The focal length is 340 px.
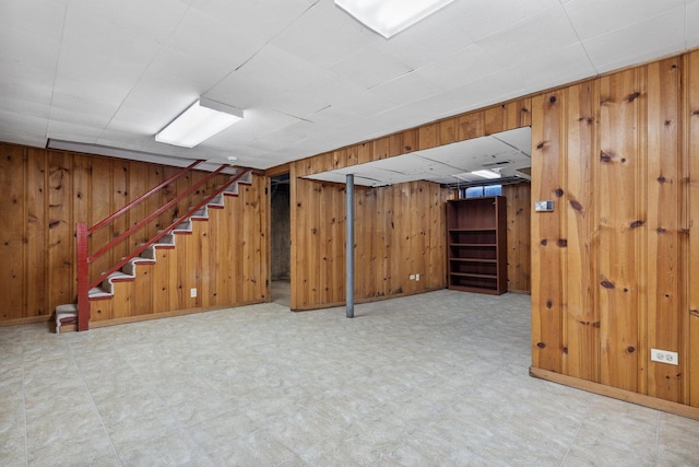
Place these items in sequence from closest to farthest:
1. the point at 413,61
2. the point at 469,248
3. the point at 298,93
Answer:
1. the point at 413,61
2. the point at 298,93
3. the point at 469,248

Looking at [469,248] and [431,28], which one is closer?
[431,28]

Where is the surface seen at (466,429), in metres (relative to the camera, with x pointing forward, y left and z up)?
(1.92, -0.67, -1.12)

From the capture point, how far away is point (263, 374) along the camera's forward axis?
2.69 m

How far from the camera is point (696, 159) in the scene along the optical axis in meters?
2.03

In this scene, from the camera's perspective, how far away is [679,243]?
6.87 feet

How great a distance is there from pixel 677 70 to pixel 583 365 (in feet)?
6.67

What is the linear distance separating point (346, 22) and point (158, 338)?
11.7ft

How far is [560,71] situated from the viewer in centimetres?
233

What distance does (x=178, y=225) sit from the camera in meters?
5.17

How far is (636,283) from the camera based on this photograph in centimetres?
224

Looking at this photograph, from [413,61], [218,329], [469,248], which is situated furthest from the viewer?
[469,248]

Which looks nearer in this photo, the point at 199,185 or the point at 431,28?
the point at 431,28

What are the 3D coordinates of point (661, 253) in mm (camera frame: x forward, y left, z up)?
(2154, -1999, -126)

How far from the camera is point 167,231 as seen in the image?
486 centimetres

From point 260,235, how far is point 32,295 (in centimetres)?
303

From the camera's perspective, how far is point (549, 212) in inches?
103

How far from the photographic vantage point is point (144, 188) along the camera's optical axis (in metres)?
5.16

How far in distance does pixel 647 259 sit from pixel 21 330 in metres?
6.07

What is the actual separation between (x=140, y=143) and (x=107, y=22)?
105 inches

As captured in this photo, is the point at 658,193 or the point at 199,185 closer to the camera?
the point at 658,193

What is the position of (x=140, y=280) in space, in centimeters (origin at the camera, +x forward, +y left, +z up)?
(446, 277, -62)

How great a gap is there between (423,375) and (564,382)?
1.02 metres
